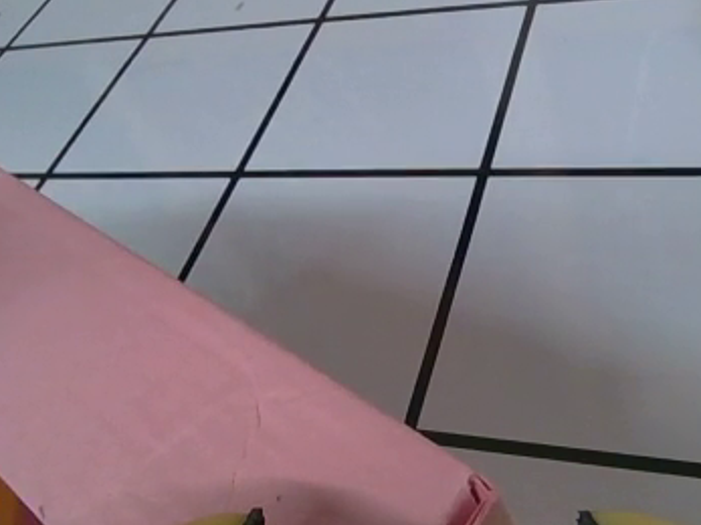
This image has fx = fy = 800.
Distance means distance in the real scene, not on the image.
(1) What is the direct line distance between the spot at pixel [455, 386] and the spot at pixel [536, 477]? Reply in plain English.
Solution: About 36 millimetres apart.
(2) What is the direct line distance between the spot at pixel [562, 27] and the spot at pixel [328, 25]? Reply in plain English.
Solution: About 110 millimetres apart.
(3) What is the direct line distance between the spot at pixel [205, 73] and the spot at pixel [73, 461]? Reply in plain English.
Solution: About 283 millimetres apart.
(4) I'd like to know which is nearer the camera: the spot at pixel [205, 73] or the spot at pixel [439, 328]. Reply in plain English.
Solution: The spot at pixel [439, 328] is in front.
